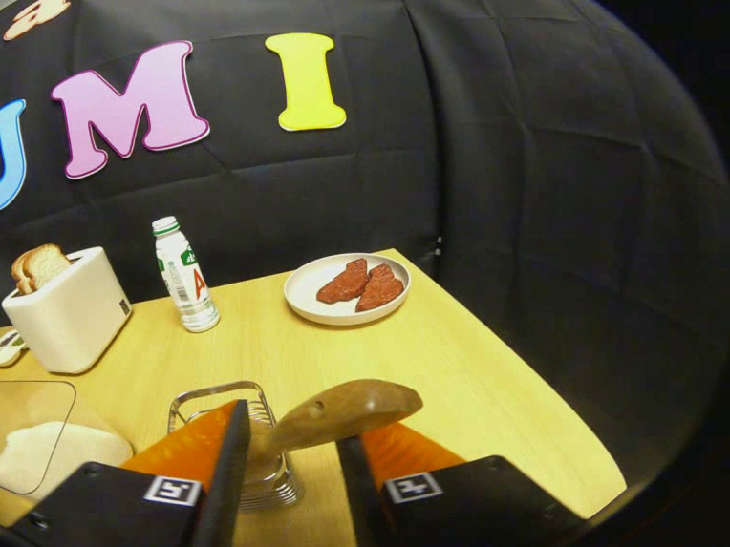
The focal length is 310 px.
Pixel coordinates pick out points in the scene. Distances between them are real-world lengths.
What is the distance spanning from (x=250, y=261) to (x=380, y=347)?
1.442 feet

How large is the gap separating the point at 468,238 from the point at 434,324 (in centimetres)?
51.3

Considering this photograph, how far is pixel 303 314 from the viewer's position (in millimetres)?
435

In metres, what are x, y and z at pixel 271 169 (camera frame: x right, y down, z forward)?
(-0.198, -0.265, 0.625)

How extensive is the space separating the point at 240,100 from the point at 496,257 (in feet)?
2.575

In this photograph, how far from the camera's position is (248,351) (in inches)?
15.26

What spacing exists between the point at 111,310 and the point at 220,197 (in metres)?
0.361

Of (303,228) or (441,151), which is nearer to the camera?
(303,228)

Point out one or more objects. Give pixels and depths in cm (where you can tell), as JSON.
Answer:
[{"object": "clear tub", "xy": [29, 432]}, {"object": "spoon", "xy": [334, 413]}, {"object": "toaster", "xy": [69, 308], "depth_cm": 29.3}, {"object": "wire holder", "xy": [279, 489]}]

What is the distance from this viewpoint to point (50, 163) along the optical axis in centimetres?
36.5

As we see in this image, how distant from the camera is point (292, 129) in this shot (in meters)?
0.611

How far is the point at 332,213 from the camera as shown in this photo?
0.730 meters

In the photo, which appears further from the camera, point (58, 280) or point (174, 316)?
point (174, 316)

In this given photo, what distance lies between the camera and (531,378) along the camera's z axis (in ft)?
1.007

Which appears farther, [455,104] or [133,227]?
[455,104]

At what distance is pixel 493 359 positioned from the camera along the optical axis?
0.346 meters

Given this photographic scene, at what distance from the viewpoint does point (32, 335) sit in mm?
243

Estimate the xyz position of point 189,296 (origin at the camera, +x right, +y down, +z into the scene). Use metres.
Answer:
(-0.258, 0.041, 0.402)
